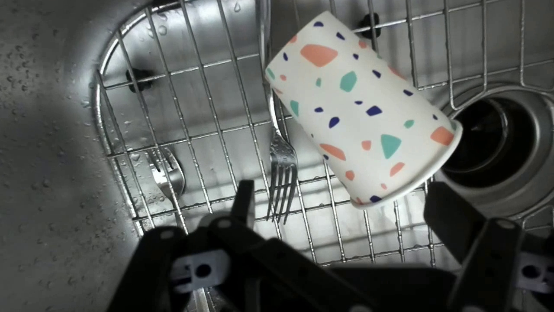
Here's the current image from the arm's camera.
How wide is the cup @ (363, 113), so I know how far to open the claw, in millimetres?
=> 66 mm
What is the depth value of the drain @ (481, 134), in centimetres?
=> 33.7 cm
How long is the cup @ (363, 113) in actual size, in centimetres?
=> 11.2 cm
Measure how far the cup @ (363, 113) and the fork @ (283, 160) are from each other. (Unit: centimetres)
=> 10.3 cm
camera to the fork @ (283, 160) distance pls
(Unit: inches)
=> 10.6 in
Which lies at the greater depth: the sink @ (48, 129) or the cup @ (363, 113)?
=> the sink
